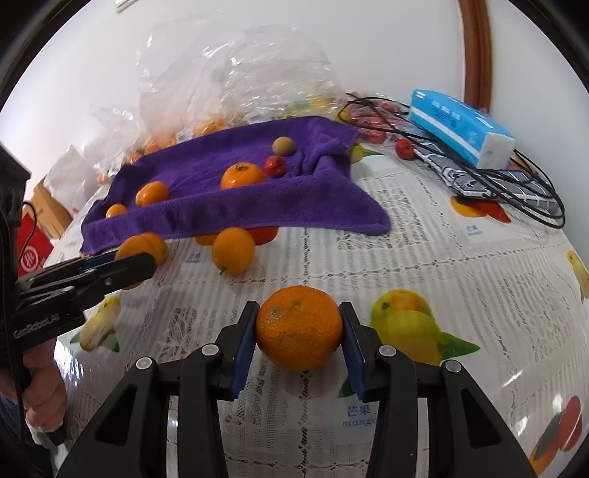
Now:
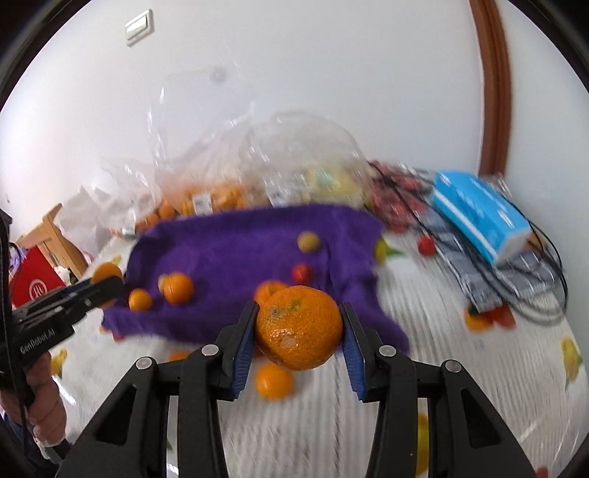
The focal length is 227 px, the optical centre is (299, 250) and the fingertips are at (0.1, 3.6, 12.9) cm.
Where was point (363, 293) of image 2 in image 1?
[334, 166]
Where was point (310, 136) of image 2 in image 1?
[284, 51]
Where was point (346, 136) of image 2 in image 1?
[319, 50]
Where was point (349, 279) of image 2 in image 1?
[319, 158]
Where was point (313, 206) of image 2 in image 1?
[289, 120]
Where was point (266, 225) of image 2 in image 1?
[244, 142]
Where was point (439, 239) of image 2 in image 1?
[417, 143]
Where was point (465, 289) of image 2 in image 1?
[449, 179]
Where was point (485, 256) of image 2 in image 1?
[468, 158]
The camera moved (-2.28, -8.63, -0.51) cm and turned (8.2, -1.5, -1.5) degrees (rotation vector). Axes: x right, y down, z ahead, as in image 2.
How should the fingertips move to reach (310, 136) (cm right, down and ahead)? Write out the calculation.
In image 1: (284, 51)
Lens distortion: too large to triangulate
Depth by eye ≈ 27.4 cm
Right of the camera ≈ 1.5 cm
Down from the camera ≈ -15.1 cm
From the fingertips = (right, down, depth) − fingertips = (1.5, -15.1, 27.4) − (0.1, 3.6, 12.9) = (1.4, -18.7, 14.5) cm
Would the fingertips close on that exact spot? no
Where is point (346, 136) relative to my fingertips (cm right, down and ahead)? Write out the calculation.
In image 1: (319, 50)
Lens distortion: too large to triangulate
Depth by eye ≈ 25.4 cm
Right of the camera ≈ 6.0 cm
Down from the camera ≈ -14.2 cm
From the fingertips = (right, down, depth) − fingertips = (6.0, -14.2, 25.4) − (0.1, 3.6, 12.9) = (5.9, -17.8, 12.5) cm
Would the fingertips close on that exact spot? no
